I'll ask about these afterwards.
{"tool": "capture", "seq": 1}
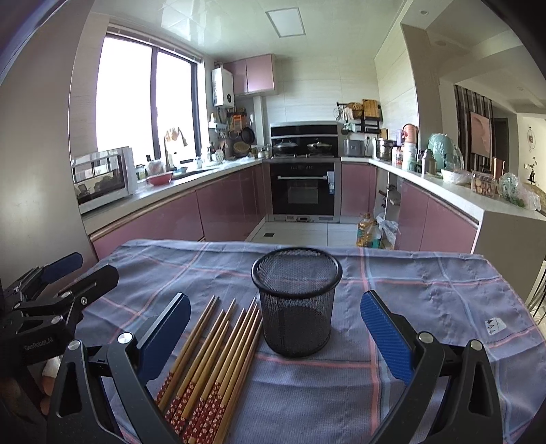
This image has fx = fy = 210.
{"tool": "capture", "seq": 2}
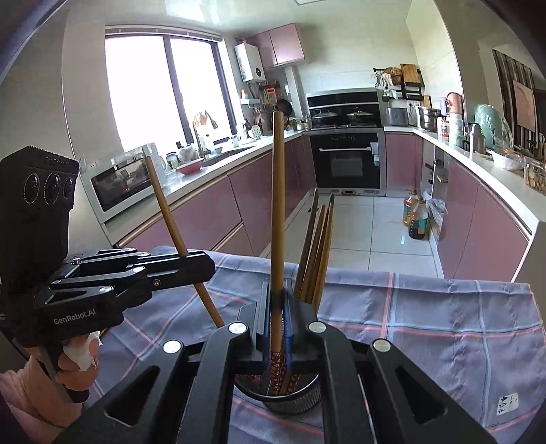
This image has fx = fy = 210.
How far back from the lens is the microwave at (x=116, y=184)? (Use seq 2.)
73 cm

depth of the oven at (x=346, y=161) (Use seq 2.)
212 cm

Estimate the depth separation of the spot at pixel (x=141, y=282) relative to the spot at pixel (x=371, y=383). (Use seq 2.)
4 cm

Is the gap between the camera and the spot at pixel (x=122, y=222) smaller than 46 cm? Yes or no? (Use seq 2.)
no

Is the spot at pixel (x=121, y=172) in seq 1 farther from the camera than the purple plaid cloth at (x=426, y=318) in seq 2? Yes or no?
yes

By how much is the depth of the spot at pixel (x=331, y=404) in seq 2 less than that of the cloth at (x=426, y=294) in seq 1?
21 cm

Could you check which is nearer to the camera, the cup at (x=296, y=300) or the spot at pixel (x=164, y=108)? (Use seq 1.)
the cup at (x=296, y=300)

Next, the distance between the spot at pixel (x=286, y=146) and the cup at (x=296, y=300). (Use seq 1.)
253 cm

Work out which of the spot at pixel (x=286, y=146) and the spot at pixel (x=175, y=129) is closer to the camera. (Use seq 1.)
the spot at pixel (x=175, y=129)

